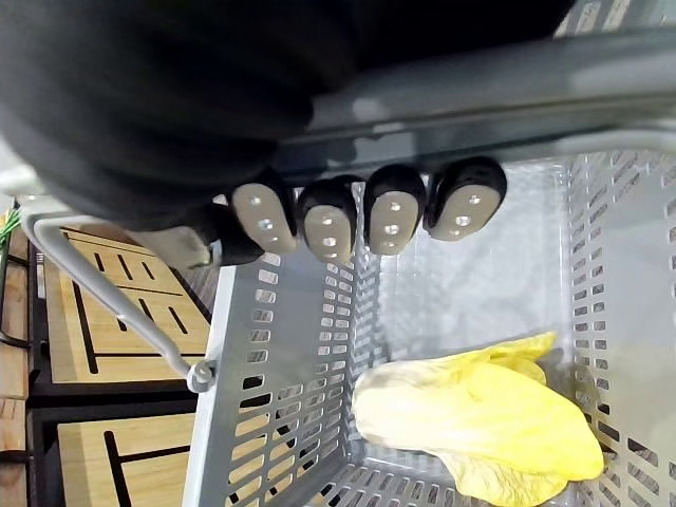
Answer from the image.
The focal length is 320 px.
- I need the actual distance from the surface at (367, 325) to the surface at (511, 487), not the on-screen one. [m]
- About 0.171 m, straight-line.
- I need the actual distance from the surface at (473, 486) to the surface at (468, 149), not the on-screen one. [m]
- About 0.275 m, straight-line.
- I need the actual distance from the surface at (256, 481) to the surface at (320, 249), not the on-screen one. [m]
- About 0.208 m, straight-line.
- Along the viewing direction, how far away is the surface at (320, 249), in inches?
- I'd say 3.7 in.
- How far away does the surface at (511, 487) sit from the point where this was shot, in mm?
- Maybe 231 mm.
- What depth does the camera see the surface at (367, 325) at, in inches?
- 13.2 in.
